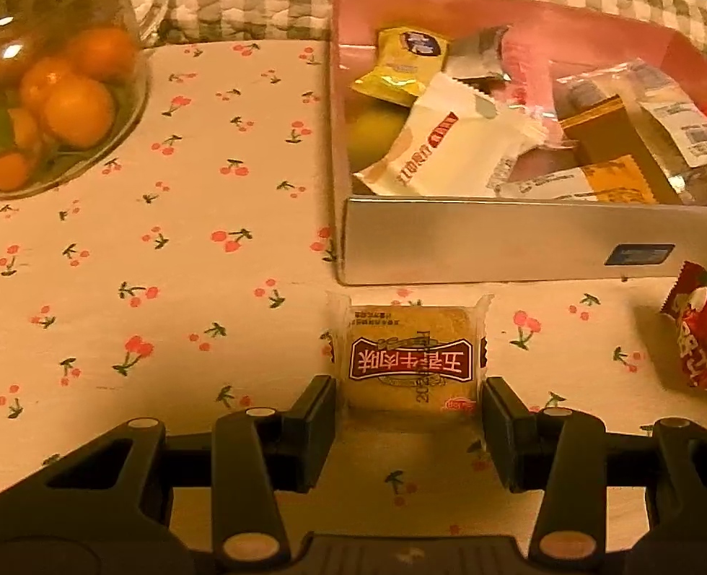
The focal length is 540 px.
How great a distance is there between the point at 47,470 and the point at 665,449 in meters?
0.104

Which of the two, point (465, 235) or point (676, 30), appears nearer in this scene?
point (465, 235)

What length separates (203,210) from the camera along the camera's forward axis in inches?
9.37

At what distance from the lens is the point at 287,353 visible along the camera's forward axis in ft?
0.646

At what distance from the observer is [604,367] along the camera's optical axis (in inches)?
7.60

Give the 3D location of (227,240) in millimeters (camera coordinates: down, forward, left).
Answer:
(-20, 228, 55)

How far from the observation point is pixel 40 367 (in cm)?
18.6

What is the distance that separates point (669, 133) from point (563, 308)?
11.9 centimetres

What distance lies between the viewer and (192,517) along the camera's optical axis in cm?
15.8

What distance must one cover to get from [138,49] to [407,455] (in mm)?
256

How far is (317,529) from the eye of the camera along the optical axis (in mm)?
158

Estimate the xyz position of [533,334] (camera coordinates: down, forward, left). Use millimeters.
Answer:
(19, 202, -70)

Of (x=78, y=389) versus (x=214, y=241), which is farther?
(x=214, y=241)

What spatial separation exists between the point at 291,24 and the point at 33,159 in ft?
0.616

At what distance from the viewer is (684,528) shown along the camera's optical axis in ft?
0.183

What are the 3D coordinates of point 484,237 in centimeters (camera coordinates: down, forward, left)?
(-1.8, 19.2, -4.8)

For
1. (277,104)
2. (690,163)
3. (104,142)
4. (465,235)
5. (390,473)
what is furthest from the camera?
(277,104)

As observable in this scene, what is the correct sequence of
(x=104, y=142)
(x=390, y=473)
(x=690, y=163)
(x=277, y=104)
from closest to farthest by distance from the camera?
(x=390, y=473)
(x=690, y=163)
(x=104, y=142)
(x=277, y=104)

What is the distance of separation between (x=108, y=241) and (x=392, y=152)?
133 millimetres

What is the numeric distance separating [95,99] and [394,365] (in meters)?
0.208

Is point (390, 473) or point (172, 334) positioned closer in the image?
point (390, 473)

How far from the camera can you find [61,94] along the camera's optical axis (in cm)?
23.2

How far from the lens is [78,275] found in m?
0.214
